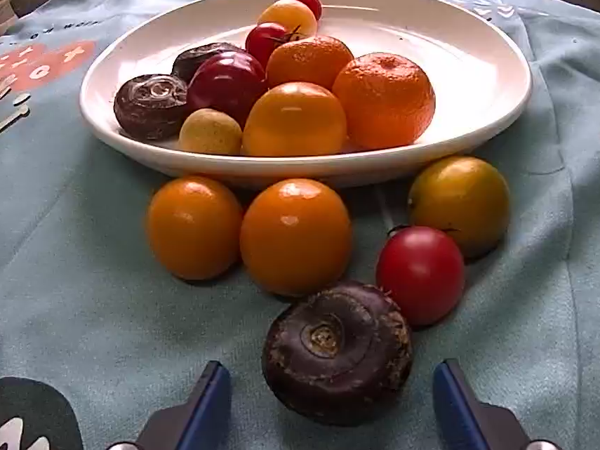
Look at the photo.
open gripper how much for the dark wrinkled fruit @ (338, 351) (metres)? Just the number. 0.042
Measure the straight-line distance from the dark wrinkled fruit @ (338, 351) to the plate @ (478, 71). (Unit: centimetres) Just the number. 20.0
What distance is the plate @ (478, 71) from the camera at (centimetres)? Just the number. 23.3
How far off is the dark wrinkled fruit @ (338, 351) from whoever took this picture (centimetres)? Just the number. 11.6
